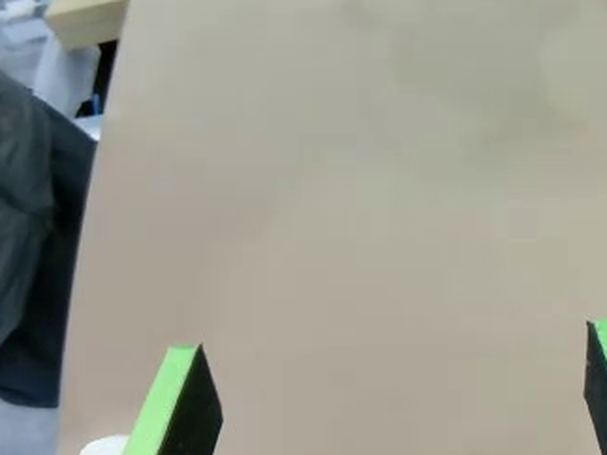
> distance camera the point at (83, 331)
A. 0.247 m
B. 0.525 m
B.
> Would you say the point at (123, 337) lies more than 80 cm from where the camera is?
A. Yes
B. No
B.
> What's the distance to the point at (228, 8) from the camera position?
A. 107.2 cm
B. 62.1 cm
B.
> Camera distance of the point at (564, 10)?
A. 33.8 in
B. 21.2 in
B.
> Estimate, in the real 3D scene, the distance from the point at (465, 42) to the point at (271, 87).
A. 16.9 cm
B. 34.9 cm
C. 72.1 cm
A.
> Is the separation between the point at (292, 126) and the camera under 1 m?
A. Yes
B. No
A.
